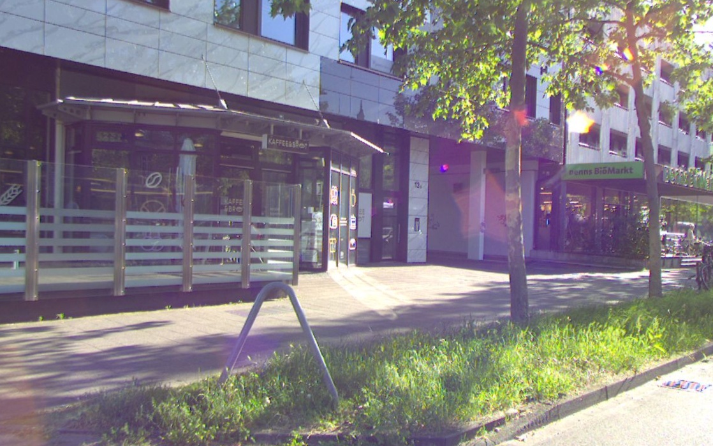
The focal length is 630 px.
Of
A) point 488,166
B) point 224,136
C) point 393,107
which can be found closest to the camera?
point 224,136

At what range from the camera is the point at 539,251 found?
1098 inches

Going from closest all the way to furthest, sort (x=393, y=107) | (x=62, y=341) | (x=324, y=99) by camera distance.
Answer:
(x=62, y=341) → (x=324, y=99) → (x=393, y=107)

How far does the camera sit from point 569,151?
3315cm

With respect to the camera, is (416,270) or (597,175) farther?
(597,175)

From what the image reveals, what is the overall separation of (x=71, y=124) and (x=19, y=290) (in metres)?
5.83

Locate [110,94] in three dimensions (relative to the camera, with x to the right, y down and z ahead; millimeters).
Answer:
(-5510, -2771, 13892)

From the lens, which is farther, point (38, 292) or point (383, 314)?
point (383, 314)

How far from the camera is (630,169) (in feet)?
85.1

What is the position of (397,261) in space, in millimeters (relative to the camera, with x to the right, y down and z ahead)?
(1310, 1208, 20697)

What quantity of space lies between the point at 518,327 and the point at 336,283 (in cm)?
708

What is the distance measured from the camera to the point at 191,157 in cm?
1335

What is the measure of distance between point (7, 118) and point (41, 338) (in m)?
8.36

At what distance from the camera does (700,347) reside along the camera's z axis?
8162mm

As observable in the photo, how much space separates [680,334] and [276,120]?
9025 mm

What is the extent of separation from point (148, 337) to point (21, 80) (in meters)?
8.06

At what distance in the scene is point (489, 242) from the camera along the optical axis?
96.8 feet

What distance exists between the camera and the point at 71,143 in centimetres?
1322

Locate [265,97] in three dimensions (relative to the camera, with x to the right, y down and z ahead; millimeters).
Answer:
(-2265, -2989, 15599)

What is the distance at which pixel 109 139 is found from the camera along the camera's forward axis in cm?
1268

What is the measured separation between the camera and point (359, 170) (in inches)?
838

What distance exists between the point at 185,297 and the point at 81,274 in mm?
1638

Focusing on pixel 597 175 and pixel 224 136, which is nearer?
pixel 224 136
